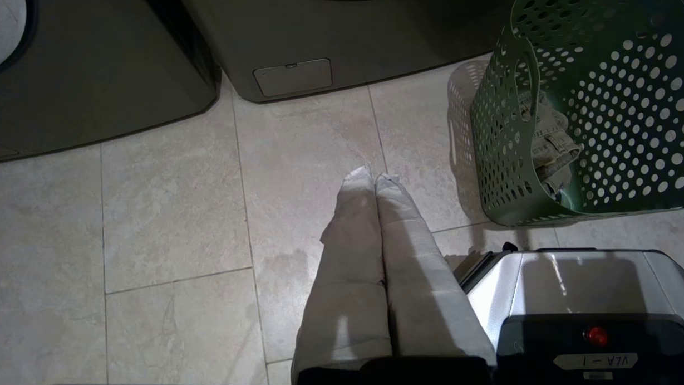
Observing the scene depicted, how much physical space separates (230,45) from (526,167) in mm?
557

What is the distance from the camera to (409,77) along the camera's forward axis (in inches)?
36.30

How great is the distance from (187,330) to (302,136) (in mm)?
516

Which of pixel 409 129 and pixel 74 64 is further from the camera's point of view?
pixel 409 129

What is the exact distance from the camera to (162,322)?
79.6 centimetres

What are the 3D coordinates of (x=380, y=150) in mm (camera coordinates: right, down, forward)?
(92, -103, 877)

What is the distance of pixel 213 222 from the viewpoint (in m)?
0.85

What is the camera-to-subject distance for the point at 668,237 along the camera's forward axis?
80.8cm

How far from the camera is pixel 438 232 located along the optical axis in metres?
0.82

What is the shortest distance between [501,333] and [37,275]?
3.283 feet

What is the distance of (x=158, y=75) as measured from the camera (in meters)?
0.72

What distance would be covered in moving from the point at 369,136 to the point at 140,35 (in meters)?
0.51

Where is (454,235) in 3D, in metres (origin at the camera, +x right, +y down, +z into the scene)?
(0.253, 0.097, 0.820)

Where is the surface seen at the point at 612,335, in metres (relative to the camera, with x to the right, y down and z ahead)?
(0.398, 0.210, 0.527)

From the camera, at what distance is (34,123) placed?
76.9cm

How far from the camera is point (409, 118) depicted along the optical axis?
895 mm

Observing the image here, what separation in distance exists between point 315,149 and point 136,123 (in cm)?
43.2

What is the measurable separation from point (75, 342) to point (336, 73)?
0.84 metres

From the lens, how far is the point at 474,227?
32.38 inches

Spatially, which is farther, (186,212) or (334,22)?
(186,212)
